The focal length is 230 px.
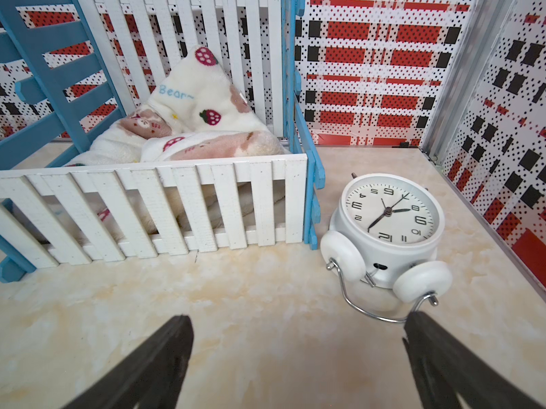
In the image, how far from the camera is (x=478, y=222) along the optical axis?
0.278m

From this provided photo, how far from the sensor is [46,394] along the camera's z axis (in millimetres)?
179

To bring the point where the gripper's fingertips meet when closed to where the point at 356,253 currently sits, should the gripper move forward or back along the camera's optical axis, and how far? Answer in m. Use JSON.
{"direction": "forward", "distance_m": 0.096}

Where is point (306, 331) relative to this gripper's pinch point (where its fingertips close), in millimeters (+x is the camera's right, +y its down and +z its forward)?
(20, 52, 100)

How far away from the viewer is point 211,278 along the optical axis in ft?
0.781

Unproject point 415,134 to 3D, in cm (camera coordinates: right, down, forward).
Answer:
(30.1, -13.7, 45.4)

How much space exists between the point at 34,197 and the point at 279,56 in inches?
13.13

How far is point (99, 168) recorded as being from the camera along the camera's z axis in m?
0.200

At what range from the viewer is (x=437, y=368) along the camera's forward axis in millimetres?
75

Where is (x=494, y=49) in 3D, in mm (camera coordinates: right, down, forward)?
(353, -230, 328)

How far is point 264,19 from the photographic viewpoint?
348 mm

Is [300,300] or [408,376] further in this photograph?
[300,300]

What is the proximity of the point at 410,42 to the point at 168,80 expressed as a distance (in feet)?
1.310

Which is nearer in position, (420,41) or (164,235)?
(164,235)

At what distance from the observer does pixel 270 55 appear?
0.364 meters

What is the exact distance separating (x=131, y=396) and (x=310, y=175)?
0.565 ft

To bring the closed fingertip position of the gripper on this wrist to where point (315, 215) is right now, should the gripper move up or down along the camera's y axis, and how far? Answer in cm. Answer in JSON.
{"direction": "up", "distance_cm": 3.9}

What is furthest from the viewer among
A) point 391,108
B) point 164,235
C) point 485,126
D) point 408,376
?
point 391,108

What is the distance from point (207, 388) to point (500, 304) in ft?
0.878

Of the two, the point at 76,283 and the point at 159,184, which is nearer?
the point at 159,184

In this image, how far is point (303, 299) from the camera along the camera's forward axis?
0.216 m

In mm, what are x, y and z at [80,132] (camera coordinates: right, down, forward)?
(-251, -89, 326)

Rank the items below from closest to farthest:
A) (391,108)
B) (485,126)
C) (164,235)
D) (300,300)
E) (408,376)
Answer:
(408,376), (300,300), (164,235), (485,126), (391,108)

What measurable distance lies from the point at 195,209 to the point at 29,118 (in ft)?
1.668

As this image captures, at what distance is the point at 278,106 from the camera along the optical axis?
405 mm

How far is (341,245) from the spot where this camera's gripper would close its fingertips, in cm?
11.3

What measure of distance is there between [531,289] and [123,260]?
16.66 inches
